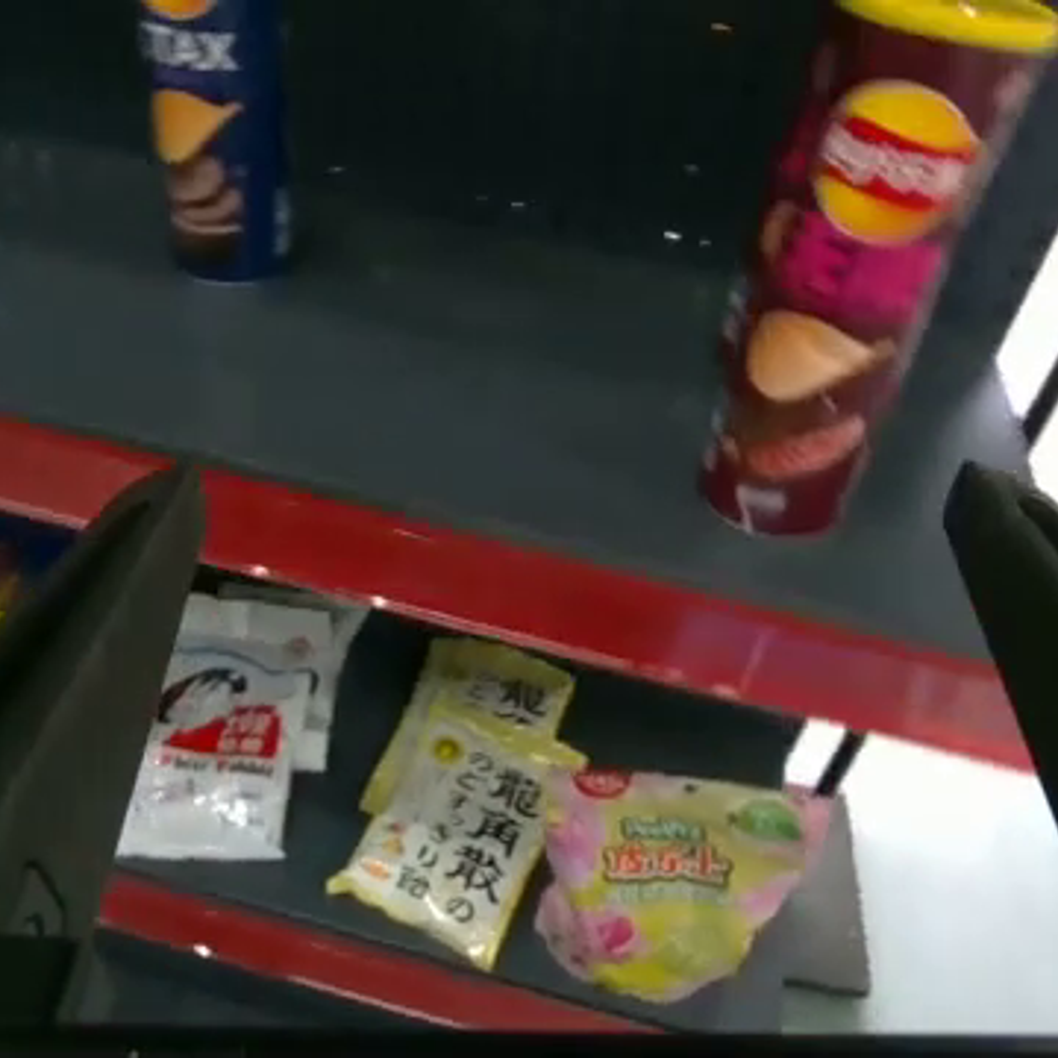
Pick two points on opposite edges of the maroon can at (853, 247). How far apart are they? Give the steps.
Physical size ≈ 6.2 cm
Endpoints: (768, 207), (935, 286)
Size in pixels = √((935 - 768)² + (286 - 207)²) = 185 px
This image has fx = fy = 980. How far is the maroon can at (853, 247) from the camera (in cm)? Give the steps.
Distance = focal length · physical size / size in pixels = 980 · 6.2 / 185 = 32.8 cm
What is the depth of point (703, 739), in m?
0.84
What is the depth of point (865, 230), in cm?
31.9
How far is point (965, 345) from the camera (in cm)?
54.8
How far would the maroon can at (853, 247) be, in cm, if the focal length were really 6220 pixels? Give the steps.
Distance = focal length · physical size / size in pixels = 6220 · 6.2 / 185 = 208.5 cm
